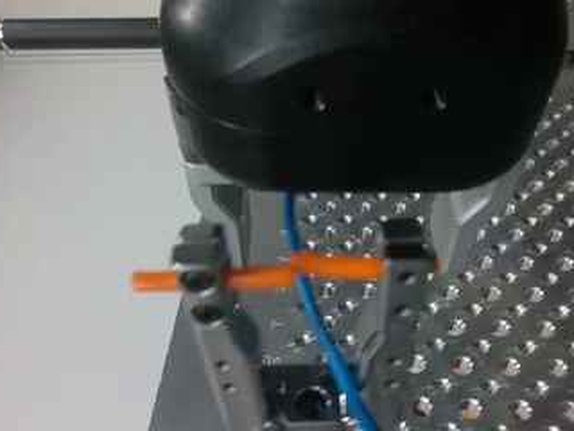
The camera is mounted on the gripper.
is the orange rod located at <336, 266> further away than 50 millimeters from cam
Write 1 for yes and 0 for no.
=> 1
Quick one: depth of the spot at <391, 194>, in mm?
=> Roughly 316 millimeters
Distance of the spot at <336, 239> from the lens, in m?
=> Roughly 0.293 meters
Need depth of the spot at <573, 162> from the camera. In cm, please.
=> Roughly 32.9 centimeters
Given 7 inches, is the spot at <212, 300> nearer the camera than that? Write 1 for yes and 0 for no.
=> 1
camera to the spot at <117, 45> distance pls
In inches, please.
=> Roughly 21.9 inches
